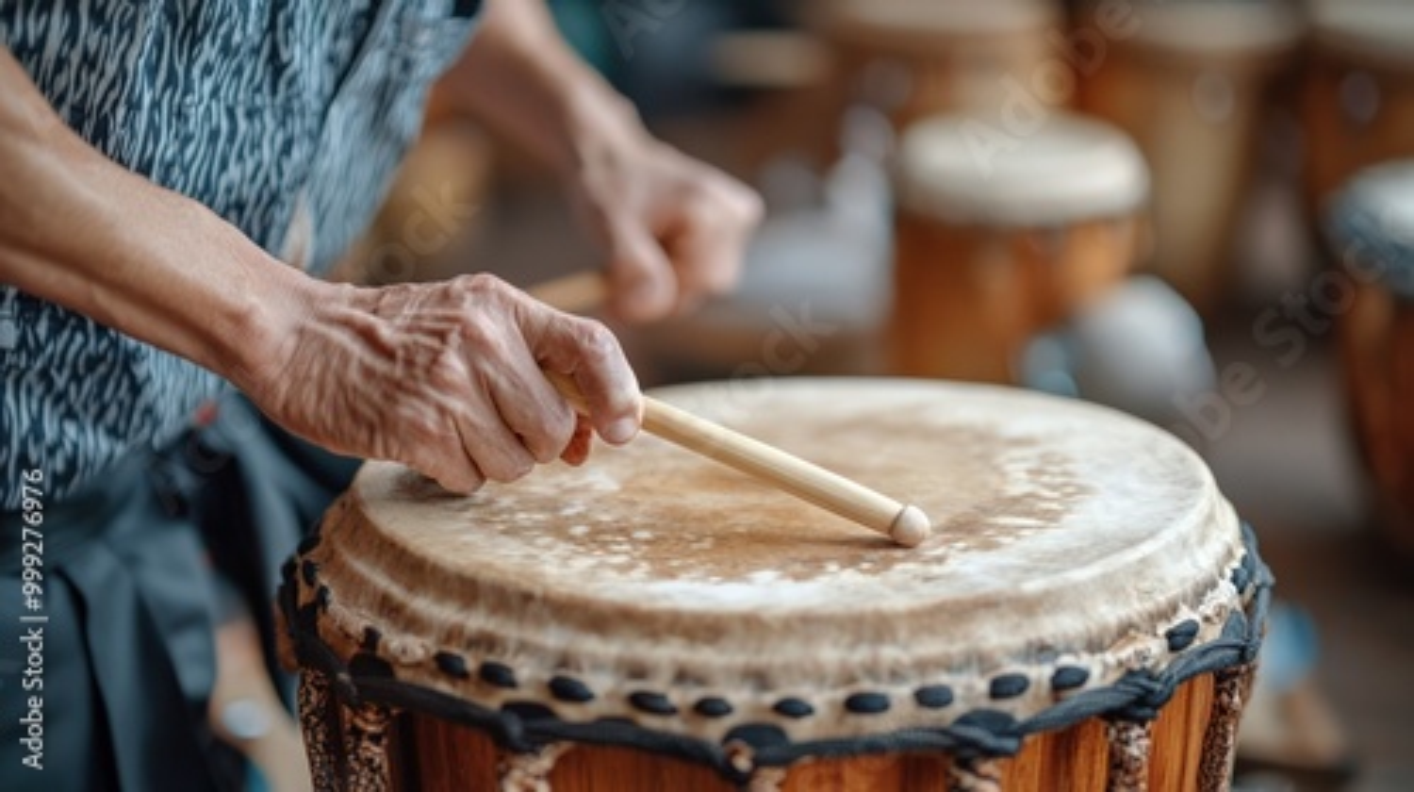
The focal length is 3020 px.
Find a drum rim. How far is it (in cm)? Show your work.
Location: (762, 736)
Edges: (295, 660), (1254, 660)
Apparent size = 1254 - 295 = 959 px
Physical size ≈ 32.0 cm
Depth = focal length · physical size / apparent size = 3020 · 32.0 / 959 = 100.8 cm
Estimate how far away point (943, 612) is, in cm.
98.1
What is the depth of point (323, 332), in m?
1.035
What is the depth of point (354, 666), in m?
1.026
